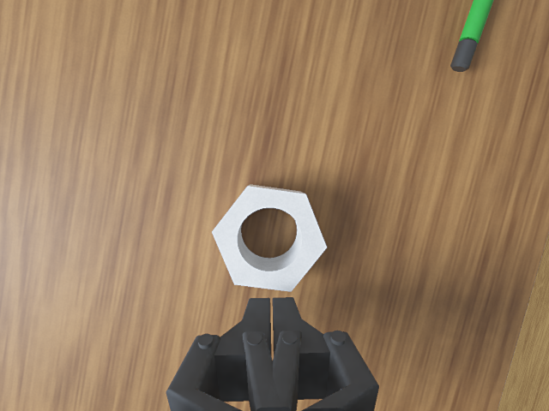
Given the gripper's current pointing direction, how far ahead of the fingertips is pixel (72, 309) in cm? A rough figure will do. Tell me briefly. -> 2 centimeters ahead.
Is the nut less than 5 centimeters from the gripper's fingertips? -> Yes
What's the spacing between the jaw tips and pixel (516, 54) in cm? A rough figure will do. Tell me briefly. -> My estimate: 15 centimeters.
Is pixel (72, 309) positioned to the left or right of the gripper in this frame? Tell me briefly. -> Left, that's it.
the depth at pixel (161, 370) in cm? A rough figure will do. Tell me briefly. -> The depth is 15 centimeters.
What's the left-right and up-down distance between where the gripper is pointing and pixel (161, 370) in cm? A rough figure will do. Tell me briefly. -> The offset is 5 centimeters to the left and 4 centimeters down.
